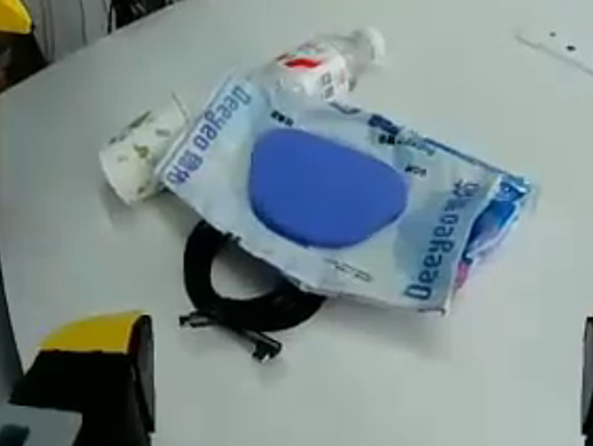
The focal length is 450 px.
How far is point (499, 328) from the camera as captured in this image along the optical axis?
24.3 cm

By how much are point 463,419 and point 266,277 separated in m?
0.15

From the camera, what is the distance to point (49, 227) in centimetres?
36.1

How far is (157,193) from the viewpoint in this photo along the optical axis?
0.36 meters

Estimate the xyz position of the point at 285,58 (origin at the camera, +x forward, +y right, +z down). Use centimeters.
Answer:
(36.4, -1.1, -14.0)

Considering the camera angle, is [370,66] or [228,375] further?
[370,66]

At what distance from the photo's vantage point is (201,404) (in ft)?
0.82

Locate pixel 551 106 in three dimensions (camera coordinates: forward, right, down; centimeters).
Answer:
(34.5, 23.0, -9.7)

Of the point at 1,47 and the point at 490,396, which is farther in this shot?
the point at 1,47

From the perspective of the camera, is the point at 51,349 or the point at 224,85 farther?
the point at 224,85

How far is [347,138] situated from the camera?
30.9 cm

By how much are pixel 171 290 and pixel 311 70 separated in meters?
0.21

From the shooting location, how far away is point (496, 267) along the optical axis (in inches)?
10.52

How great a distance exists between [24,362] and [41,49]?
1.83 meters

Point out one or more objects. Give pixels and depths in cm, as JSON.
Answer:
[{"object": "bag", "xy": [452, 208], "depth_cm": 25.8}]

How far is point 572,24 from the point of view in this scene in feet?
1.39

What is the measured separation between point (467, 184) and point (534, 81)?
0.633 feet

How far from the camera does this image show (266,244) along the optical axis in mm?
277
